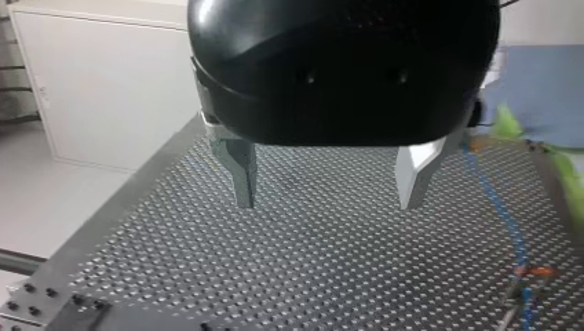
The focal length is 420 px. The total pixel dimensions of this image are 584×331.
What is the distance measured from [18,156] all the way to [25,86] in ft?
1.193

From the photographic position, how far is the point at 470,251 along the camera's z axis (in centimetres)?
66.3

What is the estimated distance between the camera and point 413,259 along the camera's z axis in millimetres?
640

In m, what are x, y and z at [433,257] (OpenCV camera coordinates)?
(0.210, 0.121, 0.646)

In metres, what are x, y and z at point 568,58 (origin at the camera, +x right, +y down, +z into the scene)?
(0.812, -0.359, 1.253)

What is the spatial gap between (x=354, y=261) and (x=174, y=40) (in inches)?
51.19

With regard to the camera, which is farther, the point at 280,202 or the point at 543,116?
the point at 543,116

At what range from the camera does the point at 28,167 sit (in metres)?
2.099

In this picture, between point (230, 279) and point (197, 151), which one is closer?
point (230, 279)

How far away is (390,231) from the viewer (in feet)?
2.270

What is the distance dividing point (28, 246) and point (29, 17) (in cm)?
92.8

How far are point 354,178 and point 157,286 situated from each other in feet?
1.359

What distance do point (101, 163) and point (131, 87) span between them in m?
0.491

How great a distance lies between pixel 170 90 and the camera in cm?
173.4

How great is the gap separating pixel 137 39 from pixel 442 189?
53.37 inches

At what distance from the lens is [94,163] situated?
81.15 inches

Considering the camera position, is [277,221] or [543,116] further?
[543,116]

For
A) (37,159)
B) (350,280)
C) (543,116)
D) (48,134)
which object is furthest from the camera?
(37,159)

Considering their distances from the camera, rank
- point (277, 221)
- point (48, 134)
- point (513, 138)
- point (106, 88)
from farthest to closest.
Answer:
point (48, 134) > point (106, 88) > point (513, 138) > point (277, 221)

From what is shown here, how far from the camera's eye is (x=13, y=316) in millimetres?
513

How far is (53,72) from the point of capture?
71.88 inches

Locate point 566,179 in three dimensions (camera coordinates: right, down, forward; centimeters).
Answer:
(55.0, 0.3, 85.5)

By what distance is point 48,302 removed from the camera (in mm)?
533
